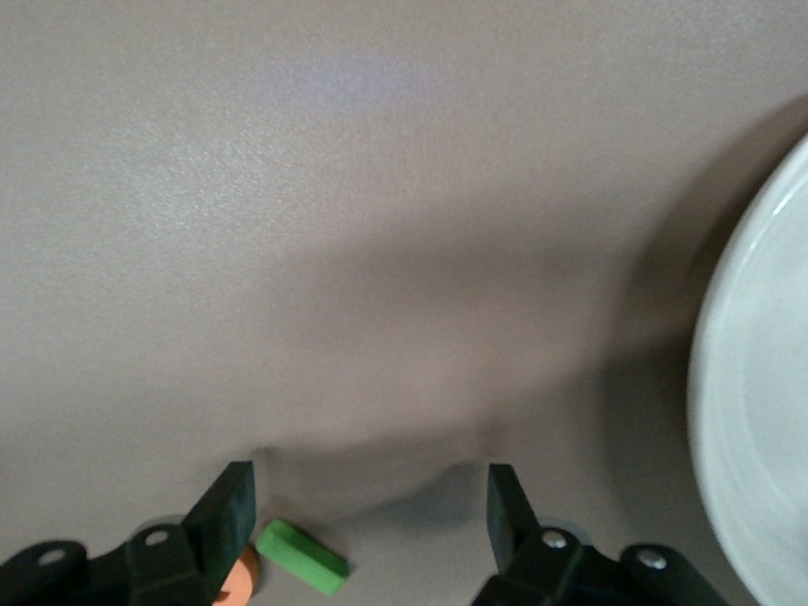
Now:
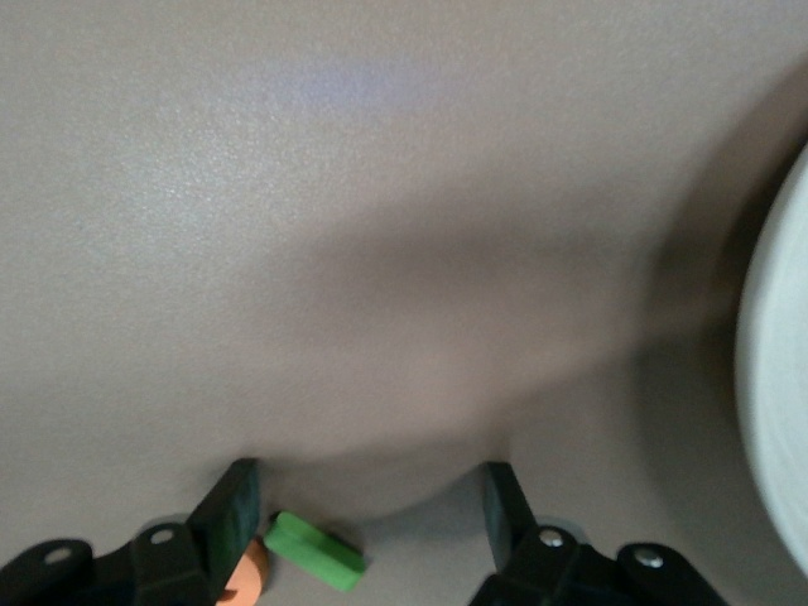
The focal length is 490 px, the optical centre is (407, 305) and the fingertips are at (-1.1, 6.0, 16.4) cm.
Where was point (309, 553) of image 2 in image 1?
[297, 559]
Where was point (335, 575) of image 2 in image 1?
[321, 579]
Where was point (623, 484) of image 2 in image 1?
[586, 486]
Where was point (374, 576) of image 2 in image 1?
[357, 580]
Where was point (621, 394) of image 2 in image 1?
[591, 400]
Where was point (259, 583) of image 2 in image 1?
[250, 586]
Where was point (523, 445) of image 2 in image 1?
[502, 447]
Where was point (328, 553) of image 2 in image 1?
[315, 559]
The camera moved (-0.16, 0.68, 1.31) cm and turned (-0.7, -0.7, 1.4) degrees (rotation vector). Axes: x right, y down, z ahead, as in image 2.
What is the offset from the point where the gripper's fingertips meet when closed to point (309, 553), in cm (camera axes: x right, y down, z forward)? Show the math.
Same point in image 1: (297, 559)
Lens distortion: small
Without the rotation = (297, 559) rotated by (0.7, 0.7, -1.4) degrees = (310, 553)
Disparity in x = 310 − 309 = 1 px, too small to triangulate
Estimated depth ≈ 14.7 cm
Right of the camera = (x − centre x) × depth ÷ focal length = (309 − 407) × 14.7 ÷ 490 = -2.9 cm
Down from the camera = (y − centre y) × depth ÷ focal length = (553 − 305) × 14.7 ÷ 490 = 7.4 cm
Offset = (right, down, depth) − fingertips = (-2.9, 7.4, 14.7) − (-1.1, 6.0, 16.4) = (-1.8, 1.4, -1.7) cm
Between the fingers? maybe
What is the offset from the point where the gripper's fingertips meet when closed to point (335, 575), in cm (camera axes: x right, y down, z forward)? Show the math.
Same point in image 1: (321, 579)
Lens distortion: small
Without the rotation = (321, 579) rotated by (0.7, 0.7, -1.4) degrees = (334, 573)
Disparity in y = 573 − 575 = -2 px, too small to triangulate
Estimated depth ≈ 14.8 cm
Right of the camera = (x − centre x) × depth ÷ focal length = (335 − 407) × 14.8 ÷ 490 = -2.2 cm
Down from the camera = (y − centre y) × depth ÷ focal length = (575 − 305) × 14.8 ÷ 490 = 8.2 cm
Offset = (right, down, depth) − fingertips = (-2.2, 8.2, 14.8) − (-1.1, 6.0, 16.4) = (-1.1, 2.2, -1.6) cm
Between the fingers? no
